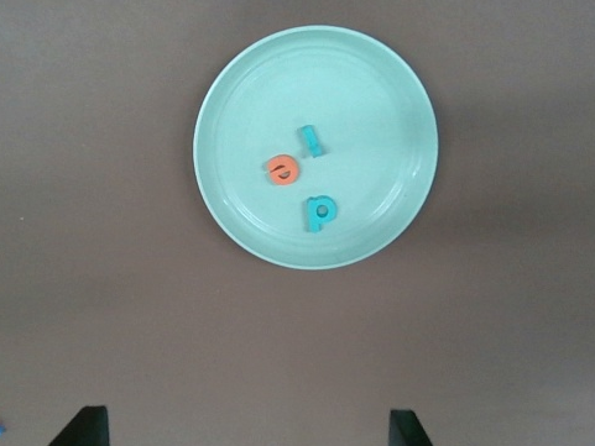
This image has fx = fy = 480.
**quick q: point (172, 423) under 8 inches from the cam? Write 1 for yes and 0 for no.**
0

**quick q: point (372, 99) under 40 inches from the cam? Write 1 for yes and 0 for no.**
1

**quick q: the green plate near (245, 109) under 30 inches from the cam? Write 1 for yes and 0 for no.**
1

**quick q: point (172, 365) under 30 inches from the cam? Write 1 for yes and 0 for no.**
1

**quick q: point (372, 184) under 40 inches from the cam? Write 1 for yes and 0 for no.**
1

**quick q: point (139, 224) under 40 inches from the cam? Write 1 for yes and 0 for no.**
1

